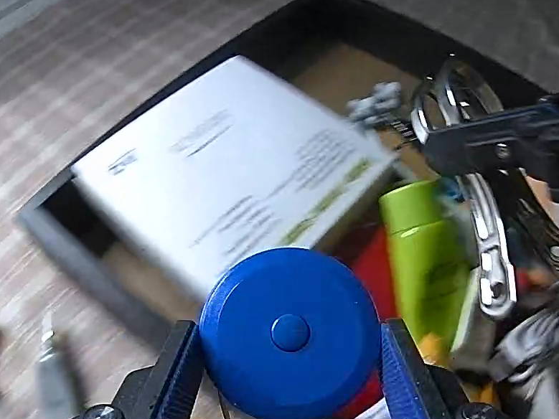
If the arm drove the camera straight at either of the grey tube or the round blue tape measure at the same speed, which would leave more time to stop before impact?
Answer:
The grey tube.
If depth is the z coordinate along the optical axis, pointing away from the lens, is the depth of the green bottle located at 423,245 higher than that of the round blue tape measure?
Answer:
Yes.
Suppose the lens faces south horizontally: is the grey tube more to the west or east of the image centre?
Answer:
East.
Which way should a wrist camera swing, right or left, to re-center its view from the green bottle located at 423,245 to the round blue tape measure?
Answer:
Left.
Which of the green bottle located at 423,245 or the grey tube could be slid left, as the camera sees it, without getting any closer to the other?
Answer:
The grey tube.
